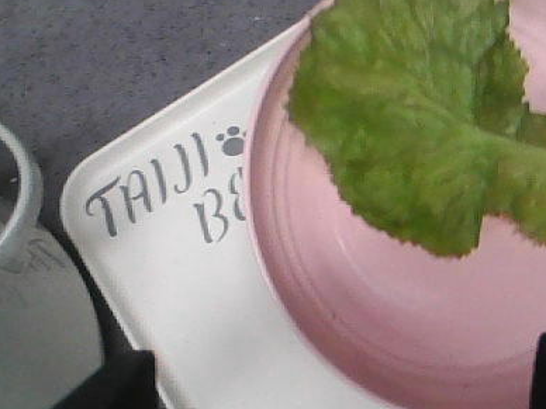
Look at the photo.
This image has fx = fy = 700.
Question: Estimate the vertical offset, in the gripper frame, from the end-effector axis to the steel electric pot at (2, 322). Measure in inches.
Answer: The gripper should go 2.8 inches down.

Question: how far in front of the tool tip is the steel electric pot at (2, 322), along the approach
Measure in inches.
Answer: Something like 5.7 inches.

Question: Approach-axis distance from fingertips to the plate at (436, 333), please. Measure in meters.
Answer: Approximately 0.216 meters.

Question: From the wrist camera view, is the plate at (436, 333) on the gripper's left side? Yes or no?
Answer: no

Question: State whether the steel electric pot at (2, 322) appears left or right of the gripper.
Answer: Easy: left.

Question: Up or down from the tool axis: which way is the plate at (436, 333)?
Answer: It's down in the gripper's frame.

